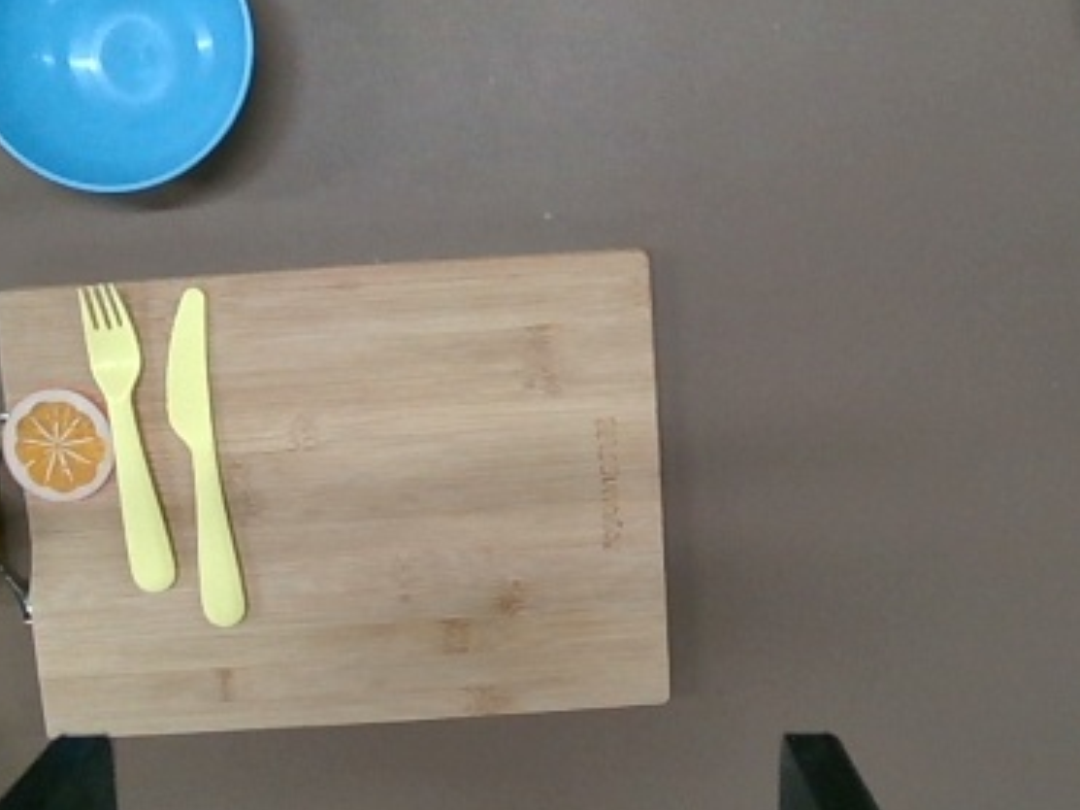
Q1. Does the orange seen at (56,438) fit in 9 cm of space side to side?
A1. Yes.

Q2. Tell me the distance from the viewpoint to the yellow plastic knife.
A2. ~56.4 cm.

